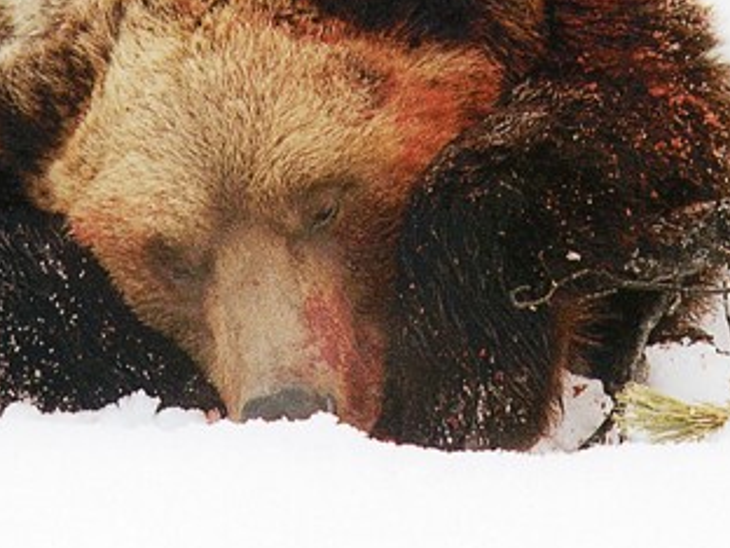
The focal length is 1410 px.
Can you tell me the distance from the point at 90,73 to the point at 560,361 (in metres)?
1.20

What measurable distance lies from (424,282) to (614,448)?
2.81ft

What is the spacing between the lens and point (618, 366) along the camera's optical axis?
3078mm

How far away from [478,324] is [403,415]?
26 centimetres

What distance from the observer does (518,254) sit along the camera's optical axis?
2.90 meters

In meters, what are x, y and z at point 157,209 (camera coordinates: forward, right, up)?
(2.95, -0.44, 0.14)

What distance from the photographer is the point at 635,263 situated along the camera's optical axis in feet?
9.55

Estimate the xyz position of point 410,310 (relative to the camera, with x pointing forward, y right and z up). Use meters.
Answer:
(2.98, 0.10, -0.08)

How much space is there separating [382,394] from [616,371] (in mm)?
514

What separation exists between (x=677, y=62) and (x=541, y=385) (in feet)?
2.71

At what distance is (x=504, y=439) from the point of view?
2.92 metres

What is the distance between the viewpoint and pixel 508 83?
3.12m

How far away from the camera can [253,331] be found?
2.84 metres

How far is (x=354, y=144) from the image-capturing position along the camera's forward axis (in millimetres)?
2929

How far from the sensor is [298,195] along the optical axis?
9.50 ft

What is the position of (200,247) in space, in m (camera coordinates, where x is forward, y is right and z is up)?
(2.96, -0.35, 0.06)

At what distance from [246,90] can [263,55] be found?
0.30 ft

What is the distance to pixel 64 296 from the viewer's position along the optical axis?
126 inches
